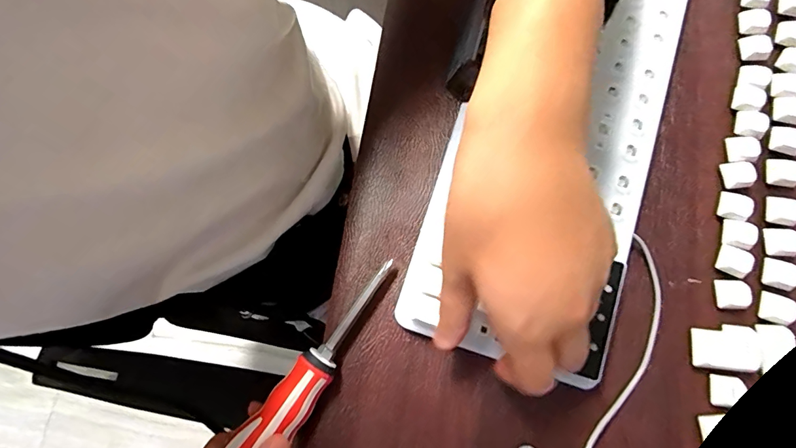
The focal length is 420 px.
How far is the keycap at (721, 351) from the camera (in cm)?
26.1
